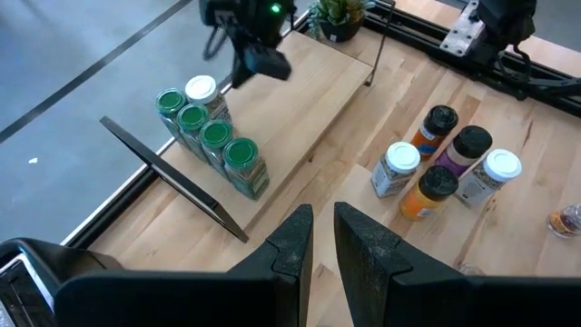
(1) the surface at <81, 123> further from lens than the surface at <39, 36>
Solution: no
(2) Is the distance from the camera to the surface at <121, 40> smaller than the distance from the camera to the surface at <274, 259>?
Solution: no
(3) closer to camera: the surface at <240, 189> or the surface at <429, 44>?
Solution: surface at <240, 189>
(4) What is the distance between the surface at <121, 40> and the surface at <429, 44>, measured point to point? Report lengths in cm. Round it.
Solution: 190
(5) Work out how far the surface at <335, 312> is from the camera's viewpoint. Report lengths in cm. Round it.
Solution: 42
